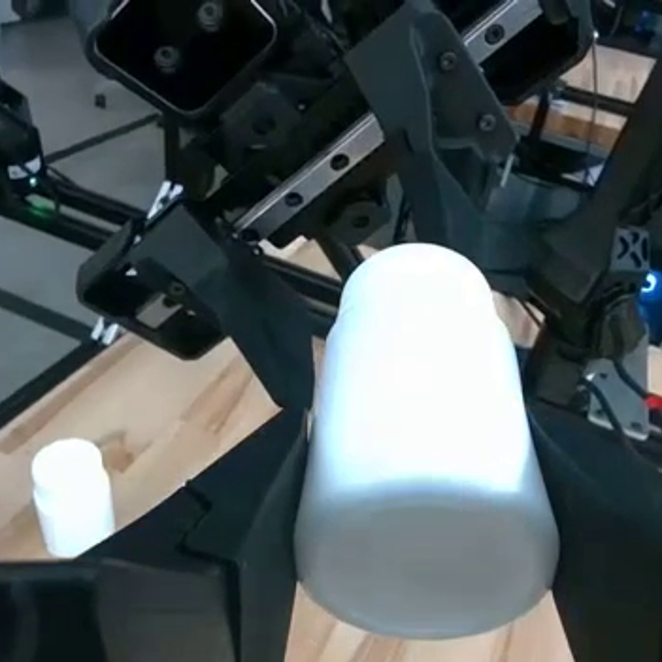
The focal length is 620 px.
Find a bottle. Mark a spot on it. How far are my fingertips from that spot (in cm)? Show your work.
Where the fingertips would meet: pixel (425, 442), depth ≈ 10.9 cm
Bottle: pixel (429, 540), depth ≈ 8.1 cm
Ahead = object depth - fingertip depth = 8.1 - 10.9 = -2.8 cm
Right of the fingertips ≈ -0.2 cm
Down from the fingertips ≈ 0.8 cm
Straight-line distance = √(ahead² + right² + down²) = √((-2.8)² + (-0.2)² + 0.8²) = 2.9 cm
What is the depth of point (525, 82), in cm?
19.0
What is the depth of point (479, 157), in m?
0.181
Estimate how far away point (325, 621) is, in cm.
36.7
